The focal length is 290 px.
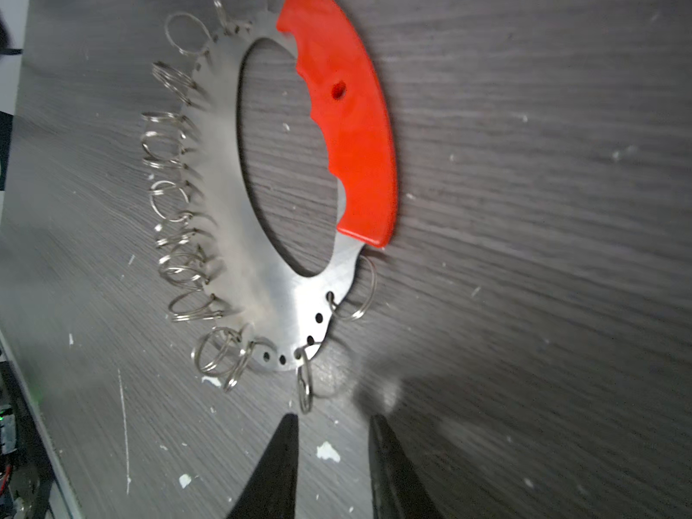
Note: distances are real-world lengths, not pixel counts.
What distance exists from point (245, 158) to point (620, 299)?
0.480 ft

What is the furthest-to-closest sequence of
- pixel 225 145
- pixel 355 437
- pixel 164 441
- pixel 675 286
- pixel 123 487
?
pixel 123 487 → pixel 164 441 → pixel 225 145 → pixel 355 437 → pixel 675 286

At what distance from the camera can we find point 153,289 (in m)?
0.181

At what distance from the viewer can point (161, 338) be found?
0.175m

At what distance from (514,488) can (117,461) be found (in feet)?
0.820

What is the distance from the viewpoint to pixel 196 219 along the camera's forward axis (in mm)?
159

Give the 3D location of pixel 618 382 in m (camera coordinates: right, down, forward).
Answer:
(0.066, 0.028, 0.072)

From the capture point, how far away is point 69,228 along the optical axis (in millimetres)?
256

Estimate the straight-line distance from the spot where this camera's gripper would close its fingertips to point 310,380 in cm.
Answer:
2.7

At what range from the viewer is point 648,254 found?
0.231ft

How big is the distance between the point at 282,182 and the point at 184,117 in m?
0.087

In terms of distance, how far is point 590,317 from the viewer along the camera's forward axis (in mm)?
75

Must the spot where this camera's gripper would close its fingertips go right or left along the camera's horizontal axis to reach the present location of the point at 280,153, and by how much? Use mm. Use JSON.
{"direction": "left", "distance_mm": 27}

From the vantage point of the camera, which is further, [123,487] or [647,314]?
[123,487]

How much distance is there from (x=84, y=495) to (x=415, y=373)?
0.990ft

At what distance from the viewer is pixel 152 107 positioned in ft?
0.609

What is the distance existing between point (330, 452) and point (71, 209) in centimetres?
30.5

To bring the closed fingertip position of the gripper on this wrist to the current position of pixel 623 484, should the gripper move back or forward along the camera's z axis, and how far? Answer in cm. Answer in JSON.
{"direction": "back", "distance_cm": 2.4}

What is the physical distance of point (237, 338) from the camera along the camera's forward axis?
13.9 cm

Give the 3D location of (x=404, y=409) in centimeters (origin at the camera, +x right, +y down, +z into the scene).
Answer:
(1.9, 4.7, 9.8)

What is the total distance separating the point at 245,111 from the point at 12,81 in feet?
1.766

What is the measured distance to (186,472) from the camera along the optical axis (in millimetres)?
158

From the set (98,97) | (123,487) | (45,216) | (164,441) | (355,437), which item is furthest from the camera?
(45,216)

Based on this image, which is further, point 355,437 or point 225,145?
point 225,145

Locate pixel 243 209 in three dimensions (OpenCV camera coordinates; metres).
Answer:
(-0.050, -0.022, 0.140)

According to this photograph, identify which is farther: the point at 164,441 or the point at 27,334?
the point at 27,334

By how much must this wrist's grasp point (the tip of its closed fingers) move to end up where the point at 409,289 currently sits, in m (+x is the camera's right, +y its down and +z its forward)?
(0.024, -0.042, 0.004)
